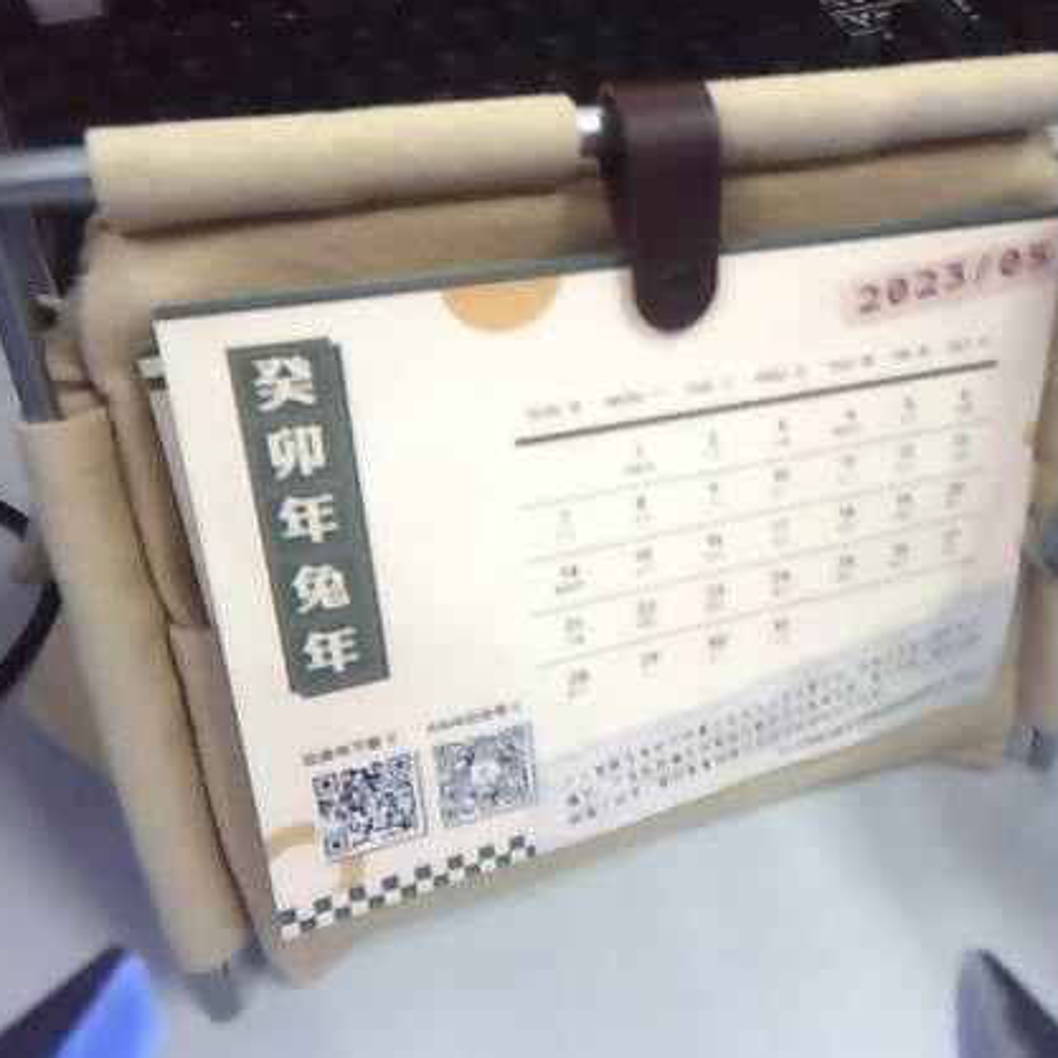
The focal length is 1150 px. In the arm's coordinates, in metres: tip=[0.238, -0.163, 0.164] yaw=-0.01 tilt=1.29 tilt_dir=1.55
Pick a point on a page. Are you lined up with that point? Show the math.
Page: at (638, 551)
Spot straight below the gripper: below the image
Error right in the image ~ 0.008 m
Error up in the image ~ 0.099 m
Image right, in the arm's axes = (cos(yaw), sin(yaw)) = (cos(-0.01), sin(-0.01)) = (1.000, -0.010)
Image up, in the arm's axes = (-sin(yaw), cos(yaw)) = (0.010, 1.000)
Move = error right * image right + error up * image up = 0.008 * (1.000, -0.010) + 0.099 * (0.010, 1.000) = (0.009, 0.099) m
Target = tip + move = (0.238, -0.163) + (0.009, 0.099) = (0.247, -0.064) m
Distance to move = sqrt(0.009**2 + 0.099**2) = 0.099 m
Lined up (within 0.02 m)? 0.099 >= 0.02, so no
